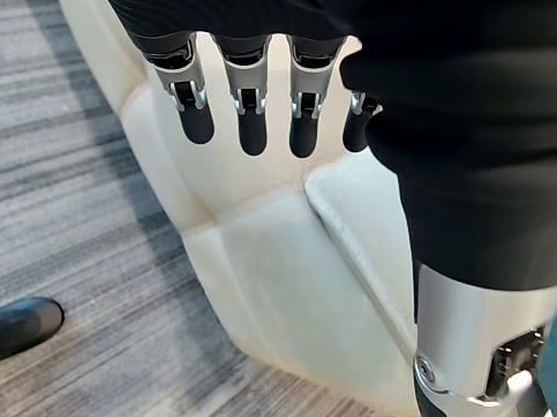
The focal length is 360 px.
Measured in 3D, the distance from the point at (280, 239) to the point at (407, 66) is 29.5 centimetres.
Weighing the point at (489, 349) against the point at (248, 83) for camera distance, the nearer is the point at (489, 349).
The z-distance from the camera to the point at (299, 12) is 7.0 centimetres.
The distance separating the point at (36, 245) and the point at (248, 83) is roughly 54.9 centimetres.
